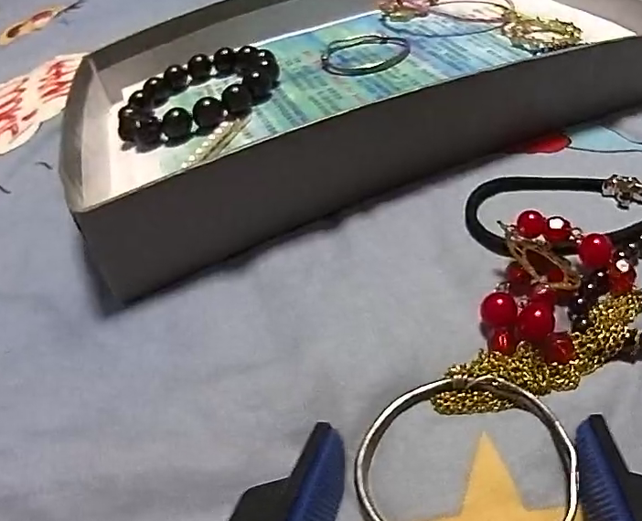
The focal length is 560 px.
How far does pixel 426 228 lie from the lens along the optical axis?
0.550ft

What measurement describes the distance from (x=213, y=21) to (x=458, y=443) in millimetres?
283

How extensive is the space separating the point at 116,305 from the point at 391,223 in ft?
0.299

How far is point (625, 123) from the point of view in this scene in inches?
7.73

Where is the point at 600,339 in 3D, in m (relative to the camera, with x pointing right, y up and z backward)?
(0.067, -0.019, -0.122)

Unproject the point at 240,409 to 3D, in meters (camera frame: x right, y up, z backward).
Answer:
(-0.020, -0.035, -0.131)

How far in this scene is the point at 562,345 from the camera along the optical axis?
0.120 metres

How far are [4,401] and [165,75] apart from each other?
203 millimetres

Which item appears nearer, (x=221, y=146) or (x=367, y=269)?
(x=367, y=269)

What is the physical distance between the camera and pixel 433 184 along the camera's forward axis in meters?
0.184

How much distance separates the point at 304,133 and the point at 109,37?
1.121 ft

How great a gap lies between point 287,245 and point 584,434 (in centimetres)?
10.6

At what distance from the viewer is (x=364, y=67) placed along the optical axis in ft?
0.873

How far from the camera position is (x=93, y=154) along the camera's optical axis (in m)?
0.235

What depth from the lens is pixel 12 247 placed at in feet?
0.687

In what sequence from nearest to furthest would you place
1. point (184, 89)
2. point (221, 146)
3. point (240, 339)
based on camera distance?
point (240, 339)
point (221, 146)
point (184, 89)

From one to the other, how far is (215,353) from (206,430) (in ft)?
0.081

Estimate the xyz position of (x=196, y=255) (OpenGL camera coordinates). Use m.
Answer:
(-0.039, 0.002, -0.172)

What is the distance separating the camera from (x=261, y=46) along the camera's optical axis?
321 millimetres

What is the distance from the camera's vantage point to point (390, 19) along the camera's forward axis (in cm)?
32.0

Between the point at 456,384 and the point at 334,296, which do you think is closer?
the point at 456,384

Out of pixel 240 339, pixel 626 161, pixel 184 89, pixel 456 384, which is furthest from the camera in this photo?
pixel 184 89

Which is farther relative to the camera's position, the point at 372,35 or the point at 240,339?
the point at 372,35
